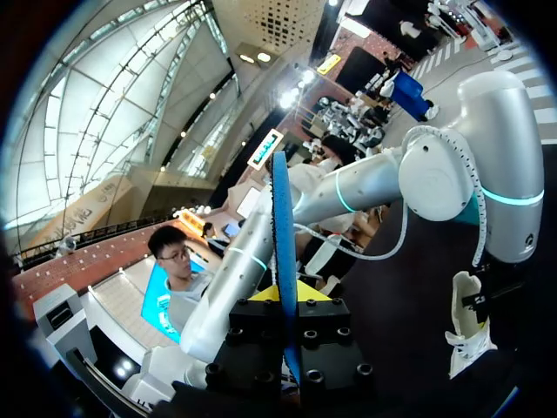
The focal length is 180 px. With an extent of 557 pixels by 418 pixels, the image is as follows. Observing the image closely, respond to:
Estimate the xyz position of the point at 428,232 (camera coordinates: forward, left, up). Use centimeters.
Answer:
(54.6, -51.9, -7.0)

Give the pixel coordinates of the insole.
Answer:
(283,226)

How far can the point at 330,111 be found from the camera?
415.0 centimetres

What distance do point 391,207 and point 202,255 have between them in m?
4.37

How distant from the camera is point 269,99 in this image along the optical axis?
624.2 cm

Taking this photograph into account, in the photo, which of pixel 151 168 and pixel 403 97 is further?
pixel 151 168

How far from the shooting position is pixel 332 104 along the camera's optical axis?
3743 mm

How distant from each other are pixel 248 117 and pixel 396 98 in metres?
5.35

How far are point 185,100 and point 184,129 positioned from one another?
979 mm

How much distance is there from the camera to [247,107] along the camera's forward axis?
19.151ft

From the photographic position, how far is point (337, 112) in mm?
3864

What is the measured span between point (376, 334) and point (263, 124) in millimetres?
7519

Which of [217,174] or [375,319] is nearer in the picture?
[375,319]

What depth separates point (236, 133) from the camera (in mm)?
6244

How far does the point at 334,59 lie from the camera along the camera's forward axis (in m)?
4.41

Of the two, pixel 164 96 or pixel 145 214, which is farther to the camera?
pixel 145 214

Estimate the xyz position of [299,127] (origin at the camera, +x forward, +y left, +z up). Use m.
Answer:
(6.457, -0.344, 3.306)

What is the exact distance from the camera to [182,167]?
5343 millimetres
